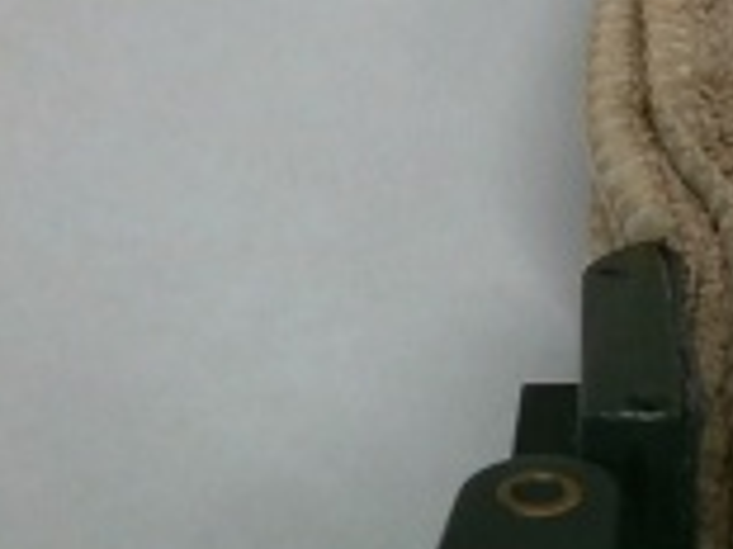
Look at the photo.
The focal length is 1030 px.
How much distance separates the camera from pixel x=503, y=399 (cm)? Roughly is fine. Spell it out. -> Twelve centimetres
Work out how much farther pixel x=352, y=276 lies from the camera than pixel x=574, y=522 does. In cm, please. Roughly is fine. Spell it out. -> Six centimetres
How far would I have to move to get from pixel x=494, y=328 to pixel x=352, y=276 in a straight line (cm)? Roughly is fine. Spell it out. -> Two centimetres
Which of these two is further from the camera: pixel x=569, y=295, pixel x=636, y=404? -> Pixel x=569, y=295
